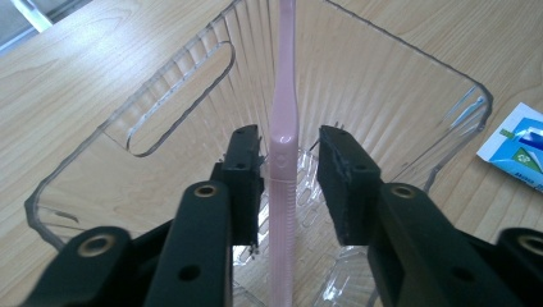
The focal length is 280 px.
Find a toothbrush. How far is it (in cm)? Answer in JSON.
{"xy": [283, 124], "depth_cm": 10.1}
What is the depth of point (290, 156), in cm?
10.3
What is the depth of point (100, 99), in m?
0.229
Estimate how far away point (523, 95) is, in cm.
20.8
